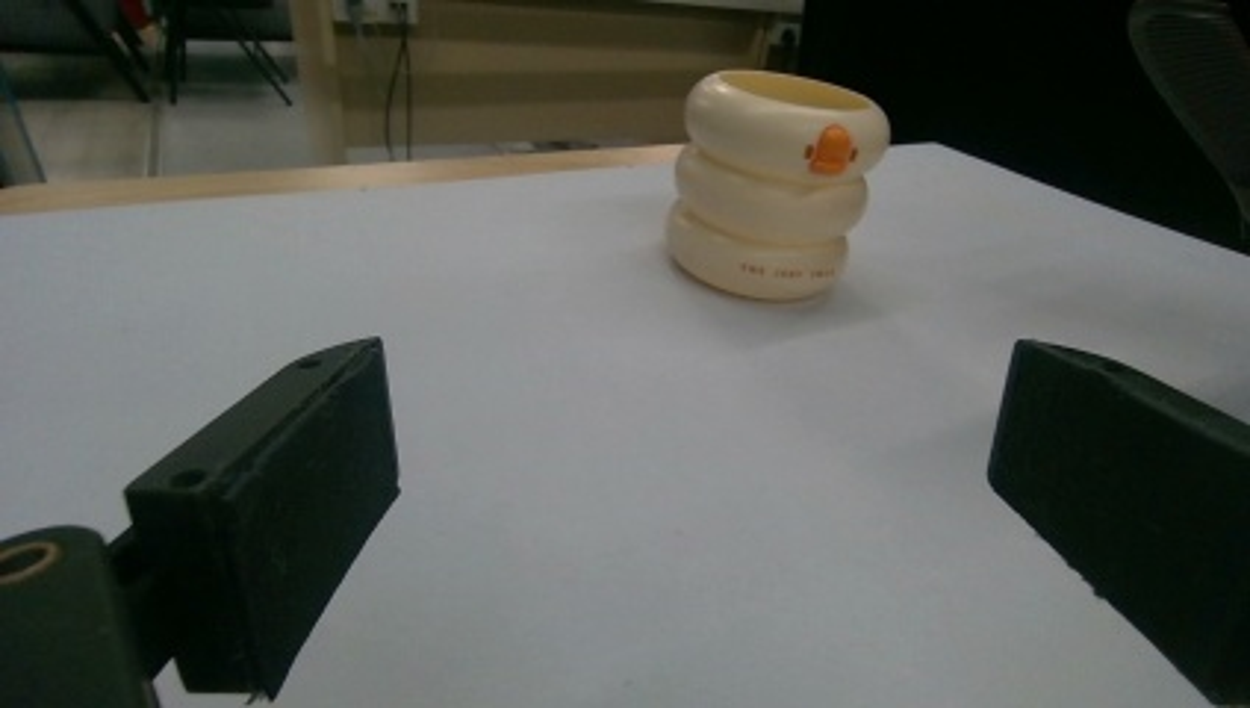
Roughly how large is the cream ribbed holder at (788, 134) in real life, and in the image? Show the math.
True size: about 9.8 cm
Edge pixels: (679, 165), (865, 208)
Size in pixels = sqrt((865 - 679)^2 + (208 - 165)^2) = 191 px
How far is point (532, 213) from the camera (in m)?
0.41
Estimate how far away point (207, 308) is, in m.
0.28
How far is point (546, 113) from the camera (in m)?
1.69
